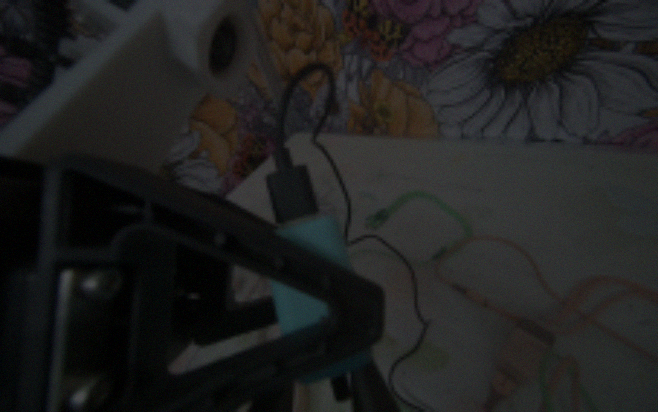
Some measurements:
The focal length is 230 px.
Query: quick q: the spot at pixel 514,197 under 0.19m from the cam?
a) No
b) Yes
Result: a
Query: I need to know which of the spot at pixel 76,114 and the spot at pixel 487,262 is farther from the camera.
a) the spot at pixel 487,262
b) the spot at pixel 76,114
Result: a
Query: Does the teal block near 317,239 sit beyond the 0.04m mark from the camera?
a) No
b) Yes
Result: b
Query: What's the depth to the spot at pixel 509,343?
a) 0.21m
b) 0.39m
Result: a
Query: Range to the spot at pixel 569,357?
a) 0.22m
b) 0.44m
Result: a
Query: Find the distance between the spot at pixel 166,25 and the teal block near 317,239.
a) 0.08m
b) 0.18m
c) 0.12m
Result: a
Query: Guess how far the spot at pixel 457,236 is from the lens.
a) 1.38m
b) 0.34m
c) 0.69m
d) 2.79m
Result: b
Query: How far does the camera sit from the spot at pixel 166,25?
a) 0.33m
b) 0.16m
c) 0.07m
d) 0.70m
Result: c
